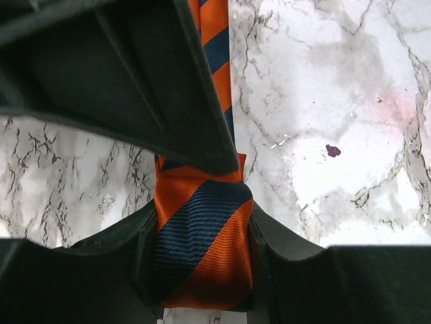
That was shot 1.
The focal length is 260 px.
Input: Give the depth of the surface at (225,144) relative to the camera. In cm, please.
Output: 10.7
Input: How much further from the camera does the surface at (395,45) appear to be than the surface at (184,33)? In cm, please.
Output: 10.5
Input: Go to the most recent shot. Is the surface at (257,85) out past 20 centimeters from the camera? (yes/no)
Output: No
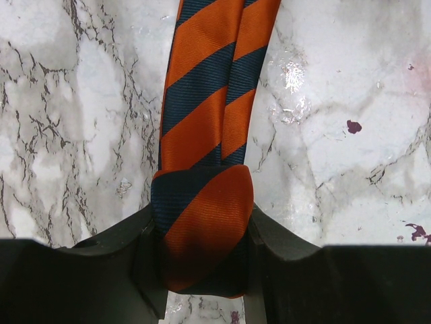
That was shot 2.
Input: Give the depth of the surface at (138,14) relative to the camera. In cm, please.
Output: 14.8
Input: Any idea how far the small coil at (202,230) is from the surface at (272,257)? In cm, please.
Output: 4.2
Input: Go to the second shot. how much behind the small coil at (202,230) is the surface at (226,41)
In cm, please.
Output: 4.5
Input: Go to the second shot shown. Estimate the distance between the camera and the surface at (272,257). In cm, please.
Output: 6.1
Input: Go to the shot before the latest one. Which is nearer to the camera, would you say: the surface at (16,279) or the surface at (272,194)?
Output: surface at (16,279)
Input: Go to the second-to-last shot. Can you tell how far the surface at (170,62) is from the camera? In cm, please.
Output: 8.5
